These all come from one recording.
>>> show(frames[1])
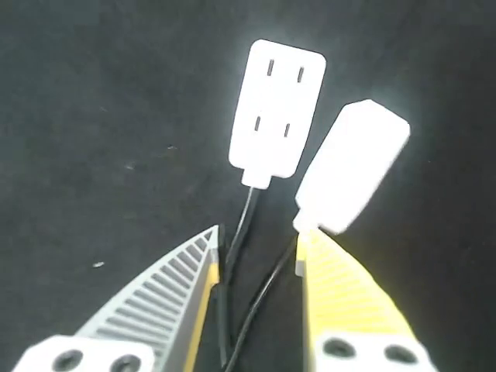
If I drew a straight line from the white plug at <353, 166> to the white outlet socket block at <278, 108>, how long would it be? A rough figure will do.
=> 0.04 meters
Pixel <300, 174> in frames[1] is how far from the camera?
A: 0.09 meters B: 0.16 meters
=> B
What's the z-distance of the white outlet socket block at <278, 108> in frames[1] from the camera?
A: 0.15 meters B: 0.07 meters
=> A
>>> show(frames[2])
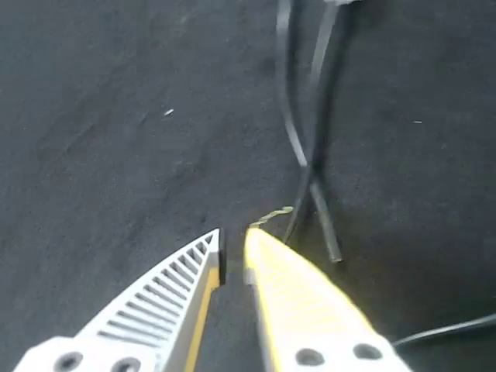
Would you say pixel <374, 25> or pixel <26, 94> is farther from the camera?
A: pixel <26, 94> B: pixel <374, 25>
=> A
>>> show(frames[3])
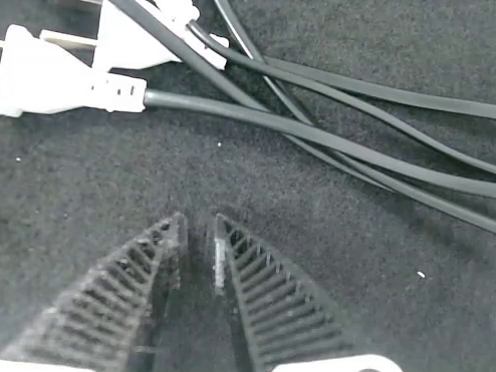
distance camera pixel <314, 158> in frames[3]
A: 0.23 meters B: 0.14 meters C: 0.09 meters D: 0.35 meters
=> B
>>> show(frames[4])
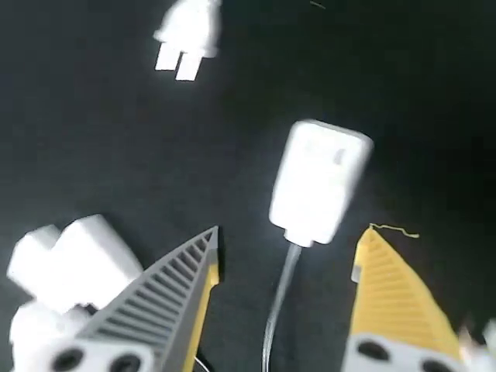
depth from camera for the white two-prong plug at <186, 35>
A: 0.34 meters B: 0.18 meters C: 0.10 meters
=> B
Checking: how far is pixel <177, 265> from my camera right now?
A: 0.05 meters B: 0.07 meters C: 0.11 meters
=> C
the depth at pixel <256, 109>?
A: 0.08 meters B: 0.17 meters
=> B
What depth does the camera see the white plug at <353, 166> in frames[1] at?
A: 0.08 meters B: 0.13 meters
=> B
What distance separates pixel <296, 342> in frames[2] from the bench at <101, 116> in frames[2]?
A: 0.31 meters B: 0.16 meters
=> B
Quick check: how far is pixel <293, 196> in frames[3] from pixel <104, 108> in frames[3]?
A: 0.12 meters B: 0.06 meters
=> B
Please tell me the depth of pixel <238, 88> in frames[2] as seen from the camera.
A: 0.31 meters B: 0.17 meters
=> B
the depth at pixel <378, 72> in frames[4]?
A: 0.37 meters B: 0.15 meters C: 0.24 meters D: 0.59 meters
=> B
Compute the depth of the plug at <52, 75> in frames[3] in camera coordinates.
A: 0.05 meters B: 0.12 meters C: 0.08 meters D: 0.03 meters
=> B
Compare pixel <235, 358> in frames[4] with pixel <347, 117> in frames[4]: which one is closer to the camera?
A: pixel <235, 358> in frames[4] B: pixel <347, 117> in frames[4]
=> B
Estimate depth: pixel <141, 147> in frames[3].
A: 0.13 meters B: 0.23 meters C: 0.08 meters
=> A
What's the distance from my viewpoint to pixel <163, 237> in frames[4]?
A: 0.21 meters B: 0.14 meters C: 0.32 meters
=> A
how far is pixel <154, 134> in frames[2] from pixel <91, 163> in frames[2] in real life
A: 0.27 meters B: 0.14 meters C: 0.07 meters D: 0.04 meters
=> D
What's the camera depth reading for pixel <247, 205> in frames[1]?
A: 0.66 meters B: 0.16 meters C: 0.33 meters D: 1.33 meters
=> B
